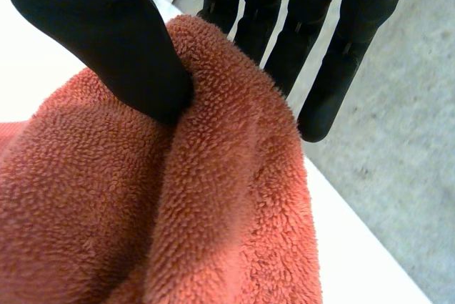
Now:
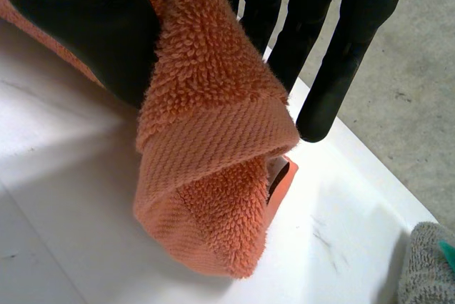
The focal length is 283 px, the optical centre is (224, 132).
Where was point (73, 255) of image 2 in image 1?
out of view
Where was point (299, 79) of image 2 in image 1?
[354, 213]
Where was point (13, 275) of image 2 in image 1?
out of view
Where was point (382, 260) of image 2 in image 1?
out of view
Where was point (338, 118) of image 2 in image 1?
[394, 260]
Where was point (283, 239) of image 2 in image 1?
out of view
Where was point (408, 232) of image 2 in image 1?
out of view
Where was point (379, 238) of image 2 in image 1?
out of view
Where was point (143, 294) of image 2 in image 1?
out of view
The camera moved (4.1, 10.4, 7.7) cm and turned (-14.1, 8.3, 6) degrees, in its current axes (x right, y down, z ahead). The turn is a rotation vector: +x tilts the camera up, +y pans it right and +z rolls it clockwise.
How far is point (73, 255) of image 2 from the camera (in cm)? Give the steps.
Match in image 1: out of view, so can't triangulate
Depth: about 10.5 cm
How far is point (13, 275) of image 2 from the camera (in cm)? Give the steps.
Match in image 1: out of view, so can't triangulate
Depth: about 9.1 cm
